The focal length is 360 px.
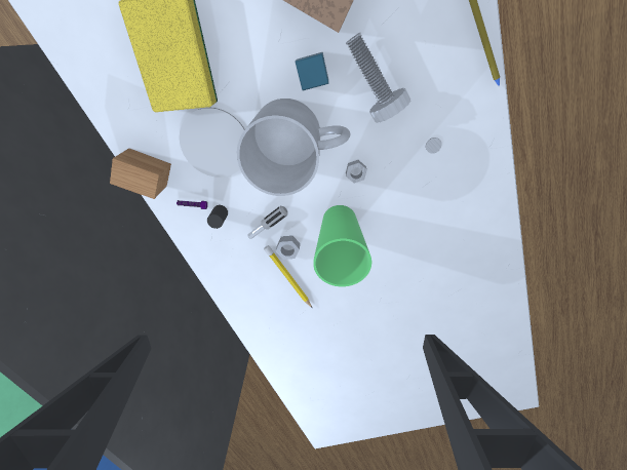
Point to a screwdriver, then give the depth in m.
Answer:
[270,221], 0.518 m

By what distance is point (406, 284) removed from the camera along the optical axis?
0.59 metres

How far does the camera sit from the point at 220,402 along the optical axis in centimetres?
98.2

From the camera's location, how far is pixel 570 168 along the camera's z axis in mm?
1154

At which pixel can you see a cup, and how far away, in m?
[341,255], 0.501 m

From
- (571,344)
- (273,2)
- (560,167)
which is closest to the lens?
(273,2)

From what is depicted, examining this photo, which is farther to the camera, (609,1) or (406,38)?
(609,1)

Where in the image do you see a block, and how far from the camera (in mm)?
(312,71), 403 mm

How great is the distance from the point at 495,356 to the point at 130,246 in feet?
2.69

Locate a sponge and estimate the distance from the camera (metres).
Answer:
[169,50], 0.399 metres

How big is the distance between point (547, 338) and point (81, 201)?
178.0cm

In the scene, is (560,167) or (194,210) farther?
(560,167)

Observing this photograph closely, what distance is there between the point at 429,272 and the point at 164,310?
649 millimetres

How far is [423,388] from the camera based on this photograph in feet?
2.38

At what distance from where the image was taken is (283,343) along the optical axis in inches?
26.36

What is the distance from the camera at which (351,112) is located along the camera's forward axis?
45.5 cm

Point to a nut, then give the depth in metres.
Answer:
[360,174], 0.489 metres

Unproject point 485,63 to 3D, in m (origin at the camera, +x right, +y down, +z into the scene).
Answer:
(0.204, -0.203, 0.421)

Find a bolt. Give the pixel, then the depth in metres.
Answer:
(378,83), 0.407 metres

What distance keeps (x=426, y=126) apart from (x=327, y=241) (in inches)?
7.89

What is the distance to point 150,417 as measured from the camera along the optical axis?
73.9 centimetres

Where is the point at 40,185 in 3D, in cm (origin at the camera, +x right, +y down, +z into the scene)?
(-50.6, -9.2, 66.6)

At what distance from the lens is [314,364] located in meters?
0.70
